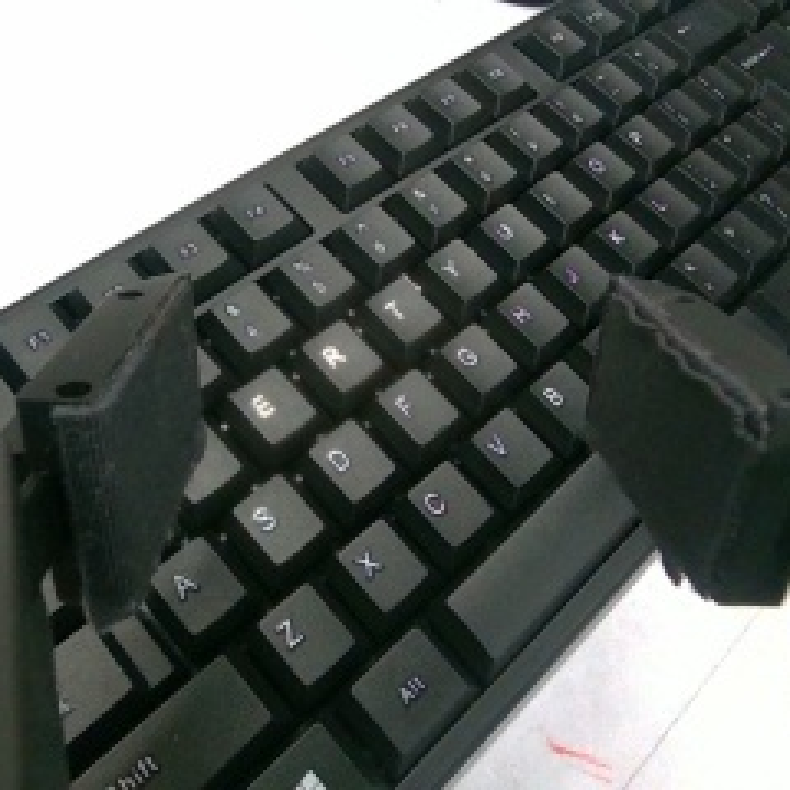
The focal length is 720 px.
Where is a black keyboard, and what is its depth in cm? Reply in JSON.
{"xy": [725, 146], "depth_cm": 20.1}
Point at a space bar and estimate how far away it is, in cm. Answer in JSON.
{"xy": [501, 604], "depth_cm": 13.6}
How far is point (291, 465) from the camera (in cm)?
14.5
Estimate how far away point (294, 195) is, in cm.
17.4
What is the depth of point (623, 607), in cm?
15.7
